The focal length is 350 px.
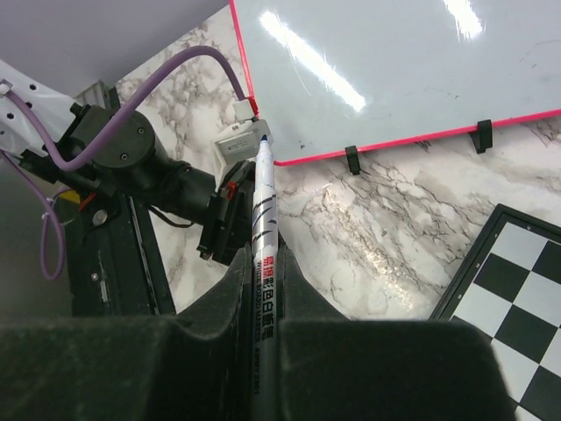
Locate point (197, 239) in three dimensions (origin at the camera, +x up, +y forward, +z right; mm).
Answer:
(-37, 482, -119)

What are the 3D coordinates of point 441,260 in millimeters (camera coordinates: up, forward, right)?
(-50, 359, 166)

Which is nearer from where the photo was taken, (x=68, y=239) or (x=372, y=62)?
(x=372, y=62)

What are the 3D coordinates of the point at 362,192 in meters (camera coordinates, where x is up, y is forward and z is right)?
(0.024, 0.424, 0.098)

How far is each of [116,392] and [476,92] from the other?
43.3cm

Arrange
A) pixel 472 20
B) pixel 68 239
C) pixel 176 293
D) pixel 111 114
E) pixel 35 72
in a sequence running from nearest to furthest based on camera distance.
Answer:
pixel 111 114 → pixel 472 20 → pixel 176 293 → pixel 68 239 → pixel 35 72

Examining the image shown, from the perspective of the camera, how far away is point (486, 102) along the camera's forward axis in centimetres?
37.1

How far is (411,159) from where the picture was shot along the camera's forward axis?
42.0cm

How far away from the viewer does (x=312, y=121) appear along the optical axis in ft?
1.387

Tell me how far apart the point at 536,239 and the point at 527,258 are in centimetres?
2.0

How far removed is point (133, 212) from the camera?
555 mm

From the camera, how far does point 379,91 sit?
39.5 centimetres

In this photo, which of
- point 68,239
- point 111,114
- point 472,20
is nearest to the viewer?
point 111,114

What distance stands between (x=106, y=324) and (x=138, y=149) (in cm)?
27.7

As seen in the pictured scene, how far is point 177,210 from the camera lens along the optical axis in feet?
1.190

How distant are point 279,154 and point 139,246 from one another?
26.0 centimetres

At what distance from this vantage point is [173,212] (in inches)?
14.52

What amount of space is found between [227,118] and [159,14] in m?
0.334

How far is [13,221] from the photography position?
0.651 m

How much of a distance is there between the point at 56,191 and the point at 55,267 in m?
0.162

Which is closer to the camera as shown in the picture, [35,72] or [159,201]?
[159,201]

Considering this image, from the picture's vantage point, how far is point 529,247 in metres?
0.317
